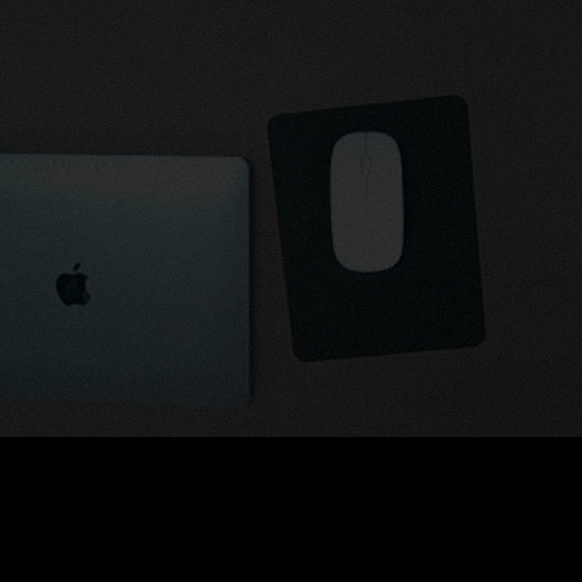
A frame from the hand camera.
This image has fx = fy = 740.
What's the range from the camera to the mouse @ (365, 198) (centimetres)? 59.8
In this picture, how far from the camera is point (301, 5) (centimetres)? 61.5
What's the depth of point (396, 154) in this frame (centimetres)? 59.7
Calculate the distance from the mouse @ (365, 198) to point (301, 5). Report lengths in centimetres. 16.3
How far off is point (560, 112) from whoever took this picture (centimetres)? 59.4
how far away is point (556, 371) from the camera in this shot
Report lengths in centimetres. 60.4
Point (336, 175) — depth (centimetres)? 60.1
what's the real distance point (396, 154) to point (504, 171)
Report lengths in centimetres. 9.0
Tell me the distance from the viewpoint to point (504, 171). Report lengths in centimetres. 60.2
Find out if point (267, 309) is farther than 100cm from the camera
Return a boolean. False
